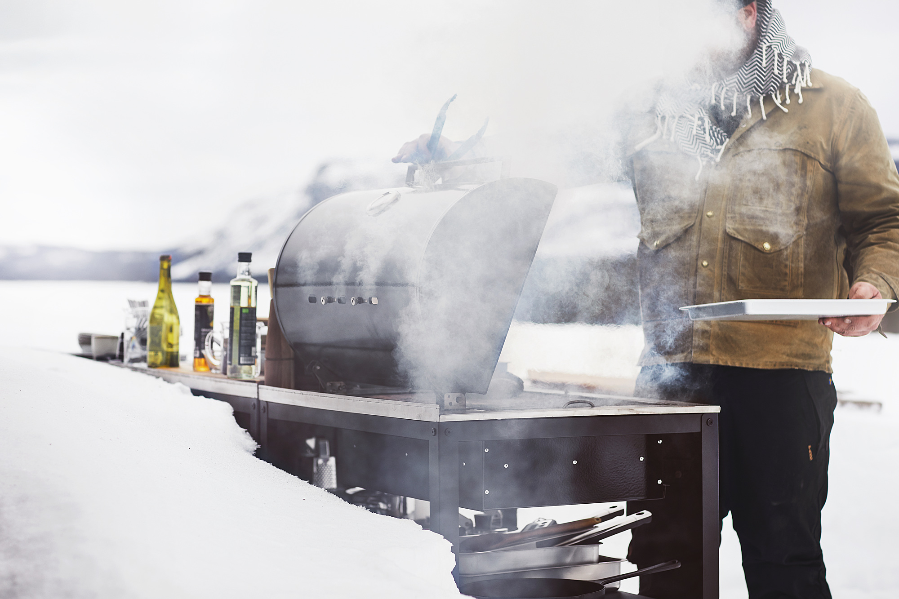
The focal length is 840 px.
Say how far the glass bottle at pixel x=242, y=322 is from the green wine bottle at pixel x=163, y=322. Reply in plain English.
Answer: approx 55 cm
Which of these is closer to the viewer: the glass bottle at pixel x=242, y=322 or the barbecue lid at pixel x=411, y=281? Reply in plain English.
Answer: Looks like the barbecue lid.
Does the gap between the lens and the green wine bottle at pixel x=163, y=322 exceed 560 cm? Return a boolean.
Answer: False
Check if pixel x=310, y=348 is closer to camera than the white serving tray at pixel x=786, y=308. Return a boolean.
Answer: False
